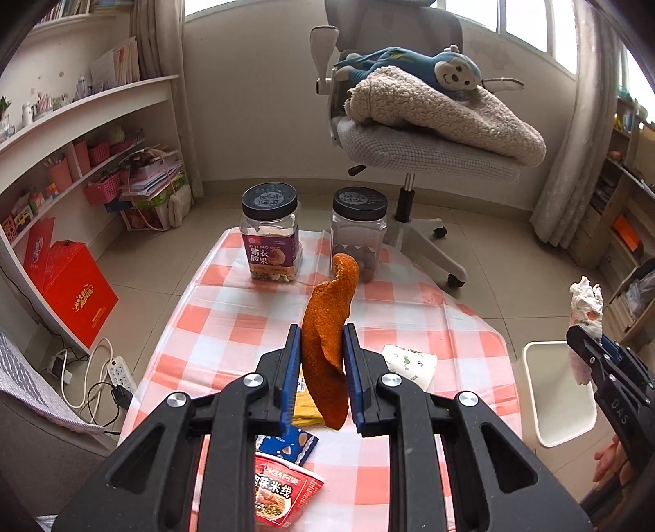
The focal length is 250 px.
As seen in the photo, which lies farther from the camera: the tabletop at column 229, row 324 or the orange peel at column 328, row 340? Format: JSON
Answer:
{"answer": "tabletop"}
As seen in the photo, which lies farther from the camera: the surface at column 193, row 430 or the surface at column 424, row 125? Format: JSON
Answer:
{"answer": "surface at column 424, row 125"}
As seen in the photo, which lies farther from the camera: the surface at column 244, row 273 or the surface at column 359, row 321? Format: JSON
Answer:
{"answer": "surface at column 244, row 273"}
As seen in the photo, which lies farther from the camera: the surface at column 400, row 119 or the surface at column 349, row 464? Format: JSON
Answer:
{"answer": "surface at column 400, row 119"}
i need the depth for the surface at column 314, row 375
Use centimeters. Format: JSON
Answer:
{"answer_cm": 10.7}
